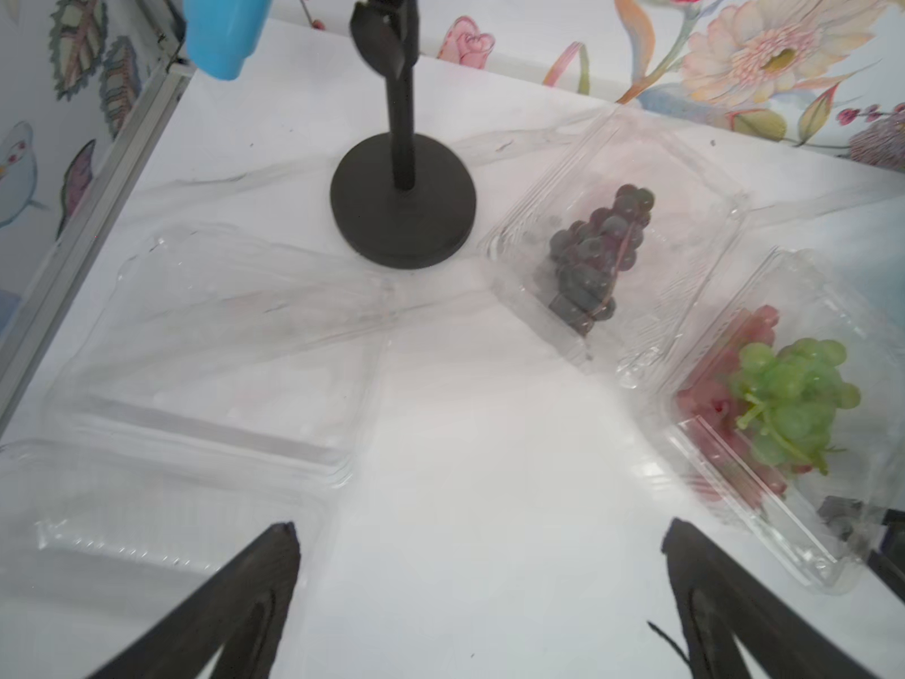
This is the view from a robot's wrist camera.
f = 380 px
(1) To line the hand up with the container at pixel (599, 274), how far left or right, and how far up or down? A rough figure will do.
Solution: Right by 7 cm, up by 1 cm.
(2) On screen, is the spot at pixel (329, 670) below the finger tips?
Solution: Yes.
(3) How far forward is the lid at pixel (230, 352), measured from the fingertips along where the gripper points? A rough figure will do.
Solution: Approx. 15 cm.
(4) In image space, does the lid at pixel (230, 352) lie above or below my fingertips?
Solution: Above.
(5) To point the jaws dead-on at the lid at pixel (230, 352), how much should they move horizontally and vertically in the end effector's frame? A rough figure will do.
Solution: Left by 17 cm, down by 4 cm.
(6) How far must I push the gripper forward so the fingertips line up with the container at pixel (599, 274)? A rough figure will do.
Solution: Approx. 16 cm.
